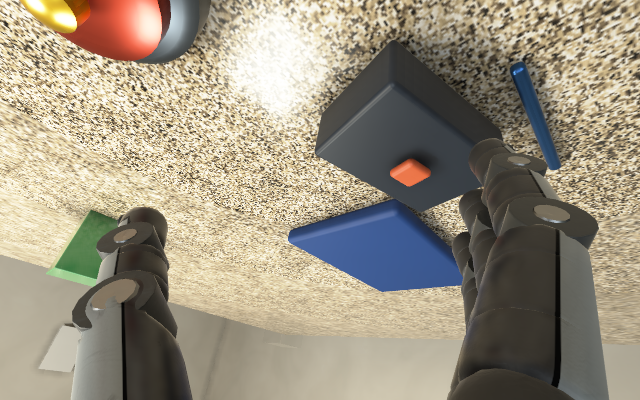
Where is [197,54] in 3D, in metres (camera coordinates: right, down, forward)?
(-0.097, -0.116, 0.235)

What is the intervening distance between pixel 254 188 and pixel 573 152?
1.118 feet

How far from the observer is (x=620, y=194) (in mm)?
303

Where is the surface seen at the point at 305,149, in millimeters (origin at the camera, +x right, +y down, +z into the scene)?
(-15, -53, 313)

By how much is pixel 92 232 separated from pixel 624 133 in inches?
28.28

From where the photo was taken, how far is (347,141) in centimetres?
22.3

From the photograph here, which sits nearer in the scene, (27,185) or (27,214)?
(27,185)

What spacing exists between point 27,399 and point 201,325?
110.9 centimetres

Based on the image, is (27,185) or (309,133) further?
(27,185)

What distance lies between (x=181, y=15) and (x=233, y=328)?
9.465 ft

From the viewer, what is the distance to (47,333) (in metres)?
1.909

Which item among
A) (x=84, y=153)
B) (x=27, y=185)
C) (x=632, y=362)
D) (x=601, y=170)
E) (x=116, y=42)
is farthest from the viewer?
(x=632, y=362)

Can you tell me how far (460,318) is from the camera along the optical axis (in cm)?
81.8

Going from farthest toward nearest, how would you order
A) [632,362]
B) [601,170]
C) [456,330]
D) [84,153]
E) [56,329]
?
[56,329] → [632,362] → [456,330] → [84,153] → [601,170]

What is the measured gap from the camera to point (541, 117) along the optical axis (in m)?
0.228

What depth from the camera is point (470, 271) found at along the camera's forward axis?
120mm

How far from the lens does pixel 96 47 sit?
0.190 meters

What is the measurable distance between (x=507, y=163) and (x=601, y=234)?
1.320 ft

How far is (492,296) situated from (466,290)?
71 mm

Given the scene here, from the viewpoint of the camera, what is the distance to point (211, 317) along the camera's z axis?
2713mm

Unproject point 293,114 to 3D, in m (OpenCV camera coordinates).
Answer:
(-0.025, -0.079, 0.274)

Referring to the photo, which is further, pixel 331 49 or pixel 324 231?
pixel 324 231

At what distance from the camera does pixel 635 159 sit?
0.860 feet
